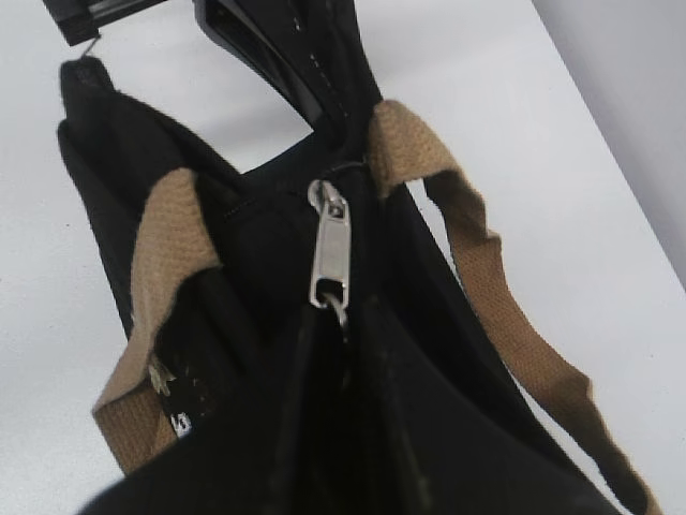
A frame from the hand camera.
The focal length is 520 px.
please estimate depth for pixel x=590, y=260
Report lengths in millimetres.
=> 358mm
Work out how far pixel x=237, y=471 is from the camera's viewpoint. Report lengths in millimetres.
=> 62mm
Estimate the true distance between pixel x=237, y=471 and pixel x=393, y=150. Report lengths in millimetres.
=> 109mm
